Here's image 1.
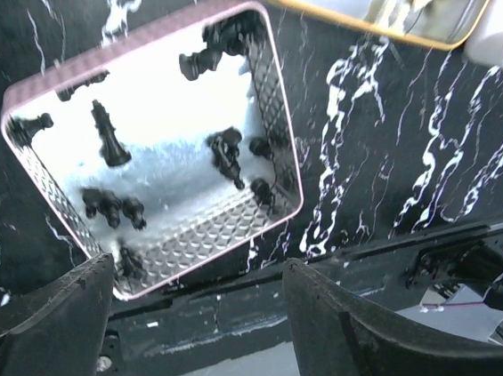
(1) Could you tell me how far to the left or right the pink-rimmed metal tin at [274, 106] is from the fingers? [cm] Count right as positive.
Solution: 5.6
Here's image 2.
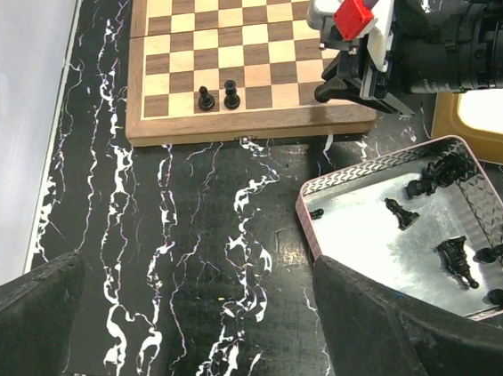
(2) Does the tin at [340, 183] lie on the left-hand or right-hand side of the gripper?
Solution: right
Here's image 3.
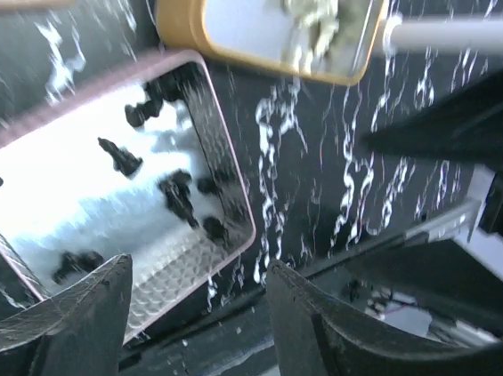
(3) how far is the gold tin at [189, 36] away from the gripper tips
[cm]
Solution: 17.1
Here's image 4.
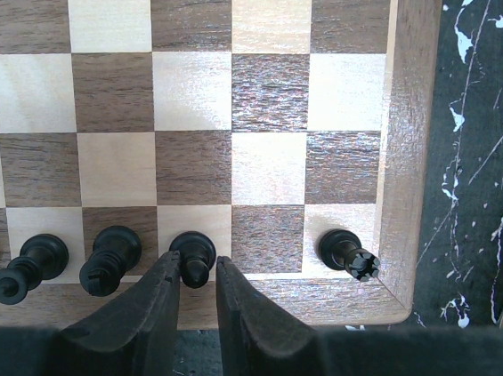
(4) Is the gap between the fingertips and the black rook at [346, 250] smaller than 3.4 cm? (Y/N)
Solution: N
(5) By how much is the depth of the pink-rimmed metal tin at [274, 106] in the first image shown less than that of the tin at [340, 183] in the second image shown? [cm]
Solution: 13.5
